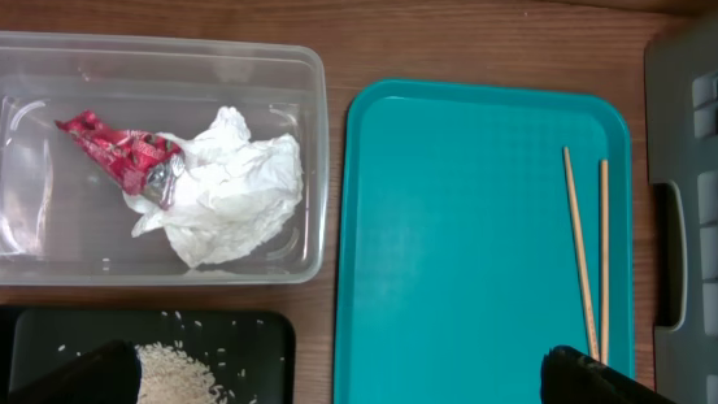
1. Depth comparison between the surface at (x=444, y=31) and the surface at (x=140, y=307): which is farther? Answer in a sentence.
Comparing how far the surface at (x=444, y=31) and the surface at (x=140, y=307) are from the camera, the farther is the surface at (x=444, y=31).
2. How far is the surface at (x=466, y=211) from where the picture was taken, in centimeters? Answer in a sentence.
From the viewpoint of this photo, the surface at (x=466, y=211) is 44.1 cm away.
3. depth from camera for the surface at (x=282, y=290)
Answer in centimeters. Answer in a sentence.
The surface at (x=282, y=290) is at a depth of 40.8 cm.
